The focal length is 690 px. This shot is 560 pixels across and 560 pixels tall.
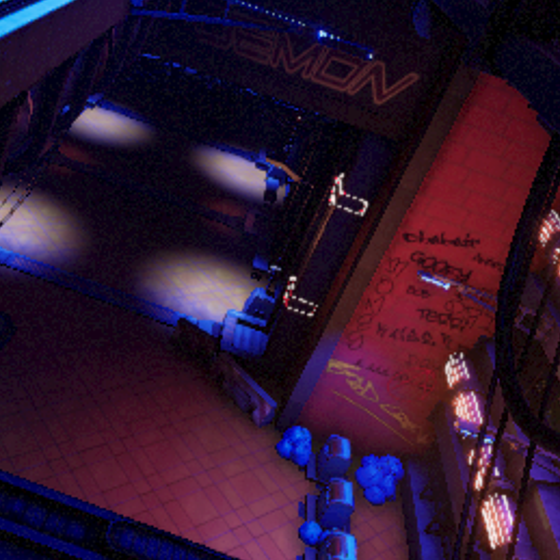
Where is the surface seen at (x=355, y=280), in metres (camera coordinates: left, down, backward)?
(-1.88, -0.08, -19.16)

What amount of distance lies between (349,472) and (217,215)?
14.3m

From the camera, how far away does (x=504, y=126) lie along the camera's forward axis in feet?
55.8

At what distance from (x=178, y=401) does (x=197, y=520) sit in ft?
13.4

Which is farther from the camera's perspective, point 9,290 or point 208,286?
point 208,286

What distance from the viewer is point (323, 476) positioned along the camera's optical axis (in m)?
20.9

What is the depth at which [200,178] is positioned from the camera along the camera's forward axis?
34735 mm

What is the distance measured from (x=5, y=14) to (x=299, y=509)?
17.2 m

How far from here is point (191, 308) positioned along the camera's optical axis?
2543 cm

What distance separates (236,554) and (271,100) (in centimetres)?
1328

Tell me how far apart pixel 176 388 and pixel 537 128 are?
1246cm

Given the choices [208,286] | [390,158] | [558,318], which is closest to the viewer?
[558,318]

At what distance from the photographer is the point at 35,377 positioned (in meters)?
19.7

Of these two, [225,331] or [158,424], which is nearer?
[158,424]

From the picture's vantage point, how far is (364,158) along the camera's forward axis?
64.9ft

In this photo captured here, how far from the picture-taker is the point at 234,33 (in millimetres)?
17829

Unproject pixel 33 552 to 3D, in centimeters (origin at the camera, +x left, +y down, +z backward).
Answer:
(72, 78, -200)

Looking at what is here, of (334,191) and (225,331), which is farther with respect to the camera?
(225,331)

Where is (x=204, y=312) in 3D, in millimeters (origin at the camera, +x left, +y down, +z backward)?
(2926, 1126, -25540)

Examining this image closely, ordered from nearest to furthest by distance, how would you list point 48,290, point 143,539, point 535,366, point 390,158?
point 143,539, point 535,366, point 390,158, point 48,290

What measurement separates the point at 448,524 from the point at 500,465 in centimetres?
368

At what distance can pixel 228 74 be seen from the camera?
1824 cm

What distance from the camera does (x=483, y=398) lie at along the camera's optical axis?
18970mm
